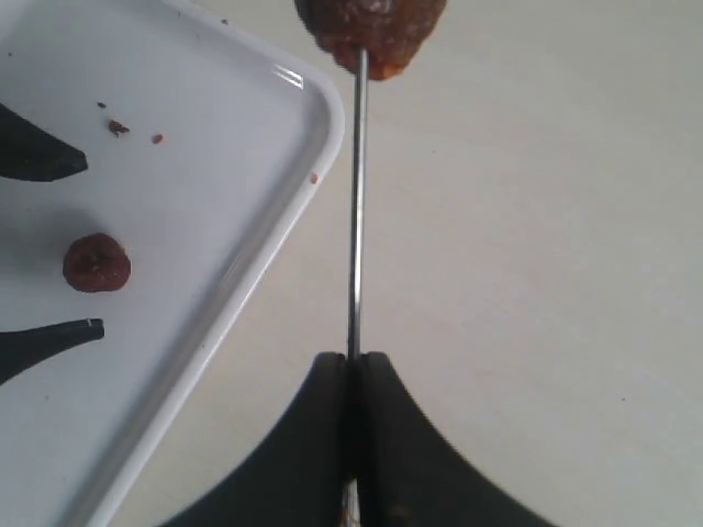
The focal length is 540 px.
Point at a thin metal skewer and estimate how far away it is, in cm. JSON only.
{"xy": [363, 76], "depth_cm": 9.9}
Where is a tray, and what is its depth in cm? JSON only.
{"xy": [203, 203], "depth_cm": 23.0}
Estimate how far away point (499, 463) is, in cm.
20.2
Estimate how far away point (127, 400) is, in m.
0.219
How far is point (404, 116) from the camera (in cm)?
23.1
